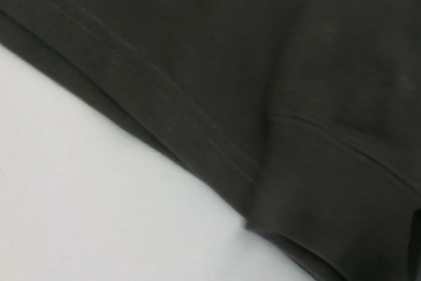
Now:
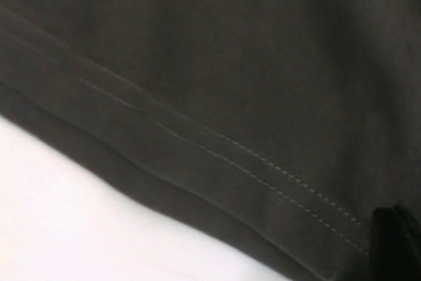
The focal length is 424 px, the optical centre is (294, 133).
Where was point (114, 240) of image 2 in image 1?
[10, 96]
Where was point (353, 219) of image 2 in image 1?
[205, 102]
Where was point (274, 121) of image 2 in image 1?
[154, 23]
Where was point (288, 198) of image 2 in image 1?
[157, 81]
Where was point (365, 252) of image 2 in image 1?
[211, 126]
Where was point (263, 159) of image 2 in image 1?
[142, 50]
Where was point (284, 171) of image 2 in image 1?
[157, 61]
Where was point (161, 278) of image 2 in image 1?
[46, 131]
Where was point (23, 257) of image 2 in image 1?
out of view
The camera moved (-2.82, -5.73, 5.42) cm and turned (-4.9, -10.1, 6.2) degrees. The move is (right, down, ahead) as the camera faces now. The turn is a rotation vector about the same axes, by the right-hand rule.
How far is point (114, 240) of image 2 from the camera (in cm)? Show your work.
Match in image 1: (10, 96)
Lens distortion: small
Without the rotation = (10, 96) rotated by (4.9, 10.1, -6.2) degrees = (102, 89)
Parallax in y = 89 − 240 = -151 px
Pixels from centre = 89 − 133 = -44 px
Depth = (focal length × move down − pixels from centre × move ahead) / parallax = (424 × (-5.73) − (-44) × 5.42) / (-151) = (-2429.52 − (-238.48)) / (-151) = -2191.04 / (-151) = 14.5 cm
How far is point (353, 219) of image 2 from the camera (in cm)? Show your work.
Match in image 1: (205, 102)
Lens distortion: small
Without the rotation = (205, 102) rotated by (4.9, 10.1, -6.2) degrees = (276, 72)
Parallax in y = 72 − 219 = -147 px
Pixels from centre = 72 − 133 = -61 px
Depth = (focal length × move down − pixels from centre × move ahead) / parallax = (424 × (-5.73) − (-61) × 5.42) / (-147) = (-2429.52 − (-330.62)) / (-147) = -2098.9 / (-147) = 14.3 cm
